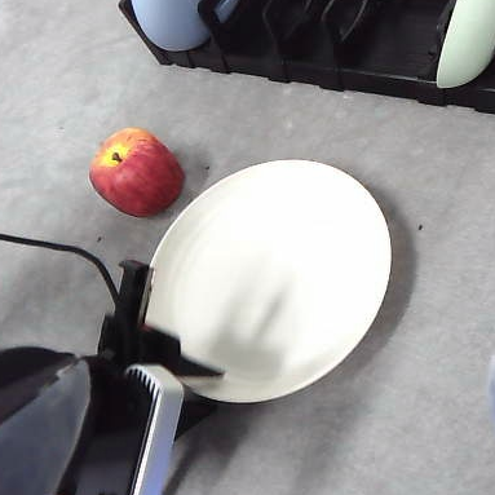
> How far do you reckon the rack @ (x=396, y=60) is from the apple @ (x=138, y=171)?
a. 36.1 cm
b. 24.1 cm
b
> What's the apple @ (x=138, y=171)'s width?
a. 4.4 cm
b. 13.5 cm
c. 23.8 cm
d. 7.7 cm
d
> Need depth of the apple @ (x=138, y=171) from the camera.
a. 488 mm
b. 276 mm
a
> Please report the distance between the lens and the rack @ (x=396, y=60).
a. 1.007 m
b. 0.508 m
b
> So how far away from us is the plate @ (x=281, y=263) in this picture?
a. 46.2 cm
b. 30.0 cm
a
